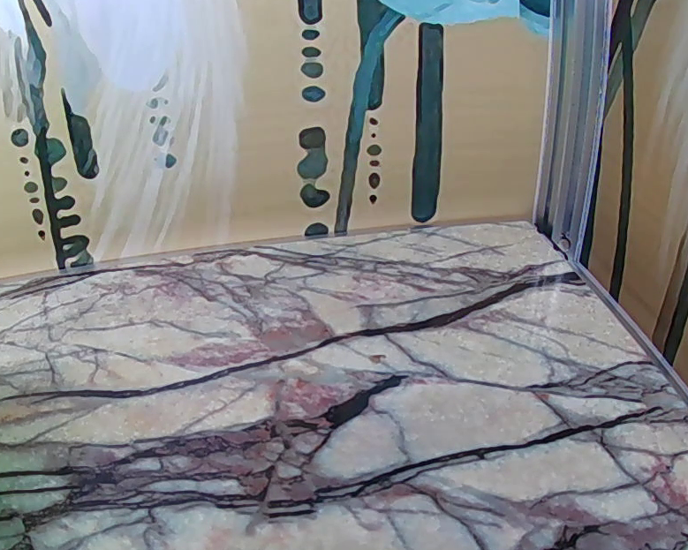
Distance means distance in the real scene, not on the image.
The direct distance between the spot at column 220, row 243 and the spot at column 524, row 526 works out to 322 mm.
Measured point to point, the spot at column 534, row 435 and the spot at column 674, row 127 are 241 mm apart.
The spot at column 550, row 188 is at a depth of 477 mm.
From where the picture was taken, the spot at column 534, row 435 is about 263 mm away.
